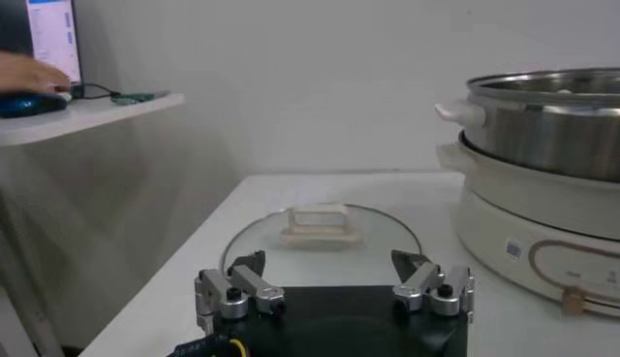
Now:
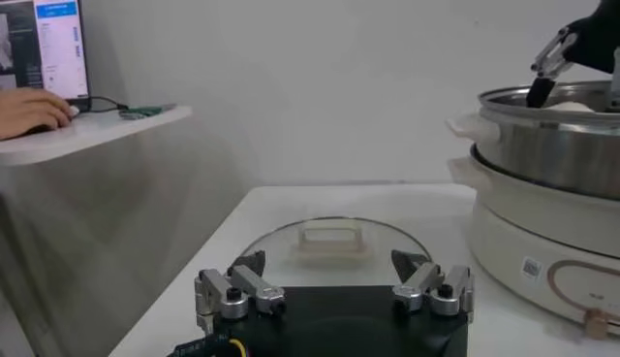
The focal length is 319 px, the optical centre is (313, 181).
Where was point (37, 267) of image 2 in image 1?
[32, 255]
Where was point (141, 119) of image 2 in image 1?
[134, 105]
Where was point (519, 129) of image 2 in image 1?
[505, 112]
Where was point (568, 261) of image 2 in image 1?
[548, 241]
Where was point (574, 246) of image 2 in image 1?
[554, 227]
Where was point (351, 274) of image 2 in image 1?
[340, 257]
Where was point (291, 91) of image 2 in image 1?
[284, 79]
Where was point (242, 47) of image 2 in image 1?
[236, 34]
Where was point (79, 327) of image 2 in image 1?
[76, 315]
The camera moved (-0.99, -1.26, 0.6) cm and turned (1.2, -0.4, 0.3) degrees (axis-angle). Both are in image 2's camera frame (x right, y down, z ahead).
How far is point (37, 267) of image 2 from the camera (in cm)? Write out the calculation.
Same point in image 1: (32, 255)
Lens distortion: small
Without the rotation = (32, 255) rotated by (-1.2, 0.4, -0.3) degrees = (35, 263)
Disparity in y = 263 − 267 = -4 px, too small to triangulate
Estimated depth ≈ 104.3 cm
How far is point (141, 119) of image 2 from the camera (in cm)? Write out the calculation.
Same point in image 1: (134, 105)
Lens distortion: small
Without the rotation = (134, 105) rotated by (-1.2, 0.4, -0.3) degrees = (137, 113)
Disparity in y = 113 − 119 = -6 px, too small to triangulate
Estimated depth ≈ 52.1 cm
